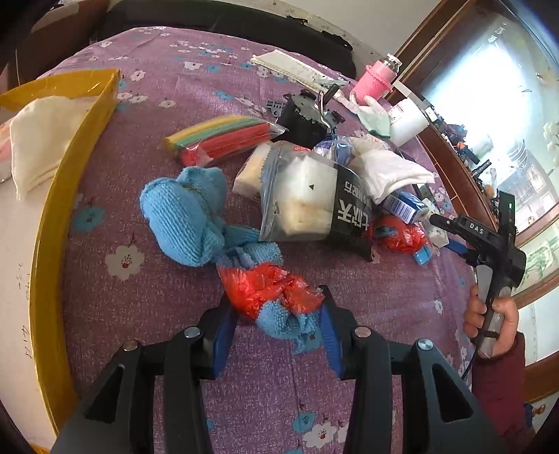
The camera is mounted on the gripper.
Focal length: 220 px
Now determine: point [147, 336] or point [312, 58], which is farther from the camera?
Point [312, 58]
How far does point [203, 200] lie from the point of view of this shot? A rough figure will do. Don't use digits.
Eleven centimetres
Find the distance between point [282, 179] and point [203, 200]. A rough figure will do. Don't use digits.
Five centimetres
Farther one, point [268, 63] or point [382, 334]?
Point [268, 63]
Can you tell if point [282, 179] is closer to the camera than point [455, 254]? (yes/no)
Yes
